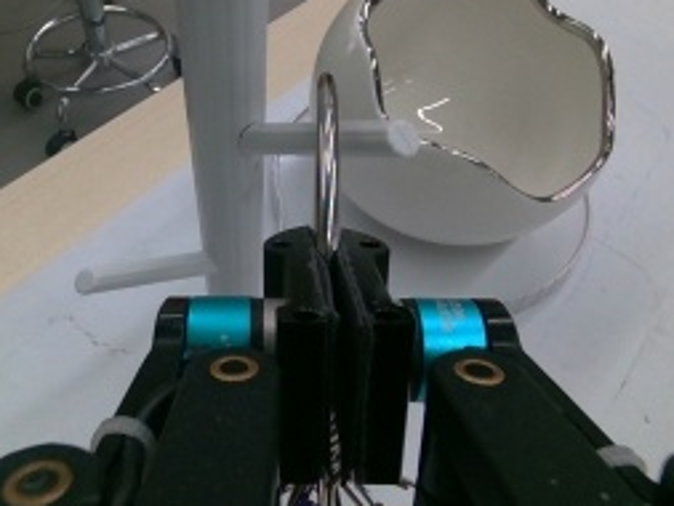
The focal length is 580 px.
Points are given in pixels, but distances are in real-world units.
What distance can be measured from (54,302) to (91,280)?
13.2 cm

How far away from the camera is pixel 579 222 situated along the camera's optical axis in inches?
12.37

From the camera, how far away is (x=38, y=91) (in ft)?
4.003

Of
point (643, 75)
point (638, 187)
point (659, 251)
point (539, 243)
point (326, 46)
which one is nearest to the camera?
point (326, 46)

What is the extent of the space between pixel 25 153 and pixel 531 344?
1175 mm

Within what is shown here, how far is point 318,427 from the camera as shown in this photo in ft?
0.270

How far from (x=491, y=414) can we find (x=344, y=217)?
22.6cm

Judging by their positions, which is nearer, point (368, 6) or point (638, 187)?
point (368, 6)

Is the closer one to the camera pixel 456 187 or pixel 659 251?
pixel 456 187

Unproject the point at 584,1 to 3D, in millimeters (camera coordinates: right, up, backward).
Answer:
(194, 200, -482)

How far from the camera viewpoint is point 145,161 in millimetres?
338

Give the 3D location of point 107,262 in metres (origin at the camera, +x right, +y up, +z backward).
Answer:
(-0.113, -0.005, -0.272)

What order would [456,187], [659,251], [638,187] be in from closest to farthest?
[456,187]
[659,251]
[638,187]

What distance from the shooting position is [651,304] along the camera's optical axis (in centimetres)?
30.2

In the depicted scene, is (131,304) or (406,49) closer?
(131,304)

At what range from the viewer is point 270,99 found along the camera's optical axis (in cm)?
38.0

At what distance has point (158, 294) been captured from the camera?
0.868ft

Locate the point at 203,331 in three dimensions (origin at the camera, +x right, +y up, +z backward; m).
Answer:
(-0.020, -0.012, -0.083)

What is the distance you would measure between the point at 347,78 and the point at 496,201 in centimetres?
7.4

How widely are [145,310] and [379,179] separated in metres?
0.121

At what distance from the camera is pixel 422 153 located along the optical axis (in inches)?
8.51

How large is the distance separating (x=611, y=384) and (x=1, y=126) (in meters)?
1.303

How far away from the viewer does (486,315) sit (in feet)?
0.287
